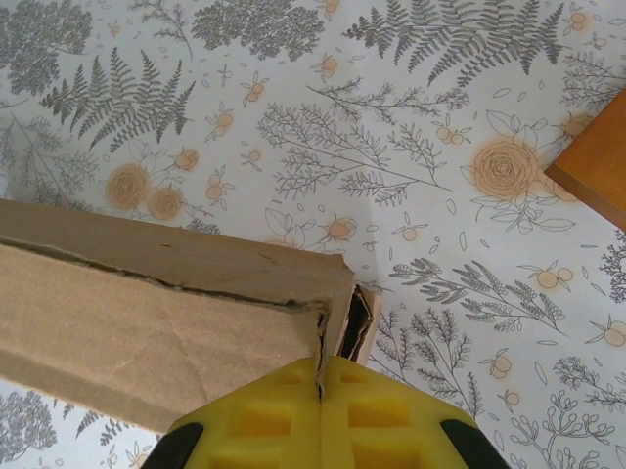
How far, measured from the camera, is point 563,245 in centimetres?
24.1

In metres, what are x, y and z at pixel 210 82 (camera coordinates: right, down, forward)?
(-0.089, -0.128, 0.320)

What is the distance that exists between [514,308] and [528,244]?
0.138 ft

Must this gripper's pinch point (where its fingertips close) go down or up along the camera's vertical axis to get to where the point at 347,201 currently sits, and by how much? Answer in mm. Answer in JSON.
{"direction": "up", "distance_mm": 59}

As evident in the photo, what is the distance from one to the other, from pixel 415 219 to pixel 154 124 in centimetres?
23.0

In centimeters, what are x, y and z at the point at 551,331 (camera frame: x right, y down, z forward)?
(14.5, 6.0, 23.2)

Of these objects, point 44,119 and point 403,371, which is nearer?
point 403,371

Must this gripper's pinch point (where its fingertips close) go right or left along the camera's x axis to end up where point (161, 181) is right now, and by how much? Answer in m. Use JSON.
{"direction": "left", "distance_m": 0.127}

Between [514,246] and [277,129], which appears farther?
[277,129]

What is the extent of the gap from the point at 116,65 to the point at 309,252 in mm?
255

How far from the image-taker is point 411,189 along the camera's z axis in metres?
0.268

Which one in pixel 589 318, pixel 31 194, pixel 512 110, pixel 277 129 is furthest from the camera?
pixel 31 194

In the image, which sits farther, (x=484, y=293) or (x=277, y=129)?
(x=277, y=129)

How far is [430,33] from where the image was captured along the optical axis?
0.948 ft

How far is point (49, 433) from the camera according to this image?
285mm

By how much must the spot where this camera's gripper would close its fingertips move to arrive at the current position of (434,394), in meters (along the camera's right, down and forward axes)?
(0.073, 0.065, 0.145)

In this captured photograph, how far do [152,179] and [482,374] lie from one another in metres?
0.283

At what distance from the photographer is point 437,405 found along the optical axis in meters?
0.069

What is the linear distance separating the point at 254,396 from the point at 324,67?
0.281 metres

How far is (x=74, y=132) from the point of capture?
33.9 cm

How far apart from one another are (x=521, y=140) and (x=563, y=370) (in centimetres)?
15.0

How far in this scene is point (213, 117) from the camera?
0.312m

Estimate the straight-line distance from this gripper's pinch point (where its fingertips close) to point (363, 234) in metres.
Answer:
0.181

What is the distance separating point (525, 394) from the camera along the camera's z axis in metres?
0.228

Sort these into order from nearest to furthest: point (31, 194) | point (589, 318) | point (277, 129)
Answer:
point (589, 318), point (277, 129), point (31, 194)

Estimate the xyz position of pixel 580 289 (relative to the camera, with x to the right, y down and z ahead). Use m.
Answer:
(0.164, 0.034, 0.234)

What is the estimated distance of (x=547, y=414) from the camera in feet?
0.734
